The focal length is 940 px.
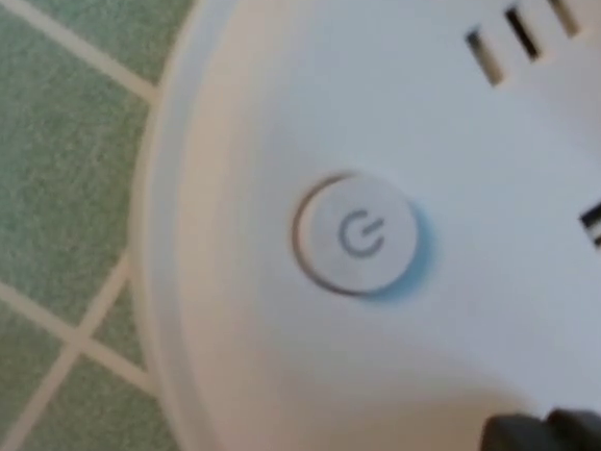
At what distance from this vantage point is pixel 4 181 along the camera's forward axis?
0.141 m

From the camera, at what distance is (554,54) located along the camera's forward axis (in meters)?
0.129

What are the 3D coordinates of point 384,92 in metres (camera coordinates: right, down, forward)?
(0.011, -0.017, 0.123)

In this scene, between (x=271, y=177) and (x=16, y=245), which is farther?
(x=16, y=245)

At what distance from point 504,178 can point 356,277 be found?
2.4 cm

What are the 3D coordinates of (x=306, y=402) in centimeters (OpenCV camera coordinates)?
(0.1, 2.3, 12.1)

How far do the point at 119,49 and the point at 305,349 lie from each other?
57 millimetres

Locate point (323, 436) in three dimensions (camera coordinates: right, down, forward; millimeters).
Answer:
(3, 27, 122)

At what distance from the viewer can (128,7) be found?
145 millimetres

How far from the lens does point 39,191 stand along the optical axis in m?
0.142

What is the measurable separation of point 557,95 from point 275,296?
4.5cm

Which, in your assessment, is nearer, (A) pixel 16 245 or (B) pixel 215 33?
(B) pixel 215 33

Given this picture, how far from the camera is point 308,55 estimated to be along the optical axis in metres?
0.121

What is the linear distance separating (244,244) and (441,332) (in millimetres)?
28

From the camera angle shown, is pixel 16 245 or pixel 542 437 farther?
pixel 16 245

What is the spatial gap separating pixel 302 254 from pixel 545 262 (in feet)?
0.106

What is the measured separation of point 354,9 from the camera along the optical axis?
123 millimetres

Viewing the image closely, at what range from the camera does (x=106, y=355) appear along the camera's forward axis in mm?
144

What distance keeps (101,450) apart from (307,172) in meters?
0.057

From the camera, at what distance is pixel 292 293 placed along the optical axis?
120 millimetres

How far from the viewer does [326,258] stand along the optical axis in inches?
4.75
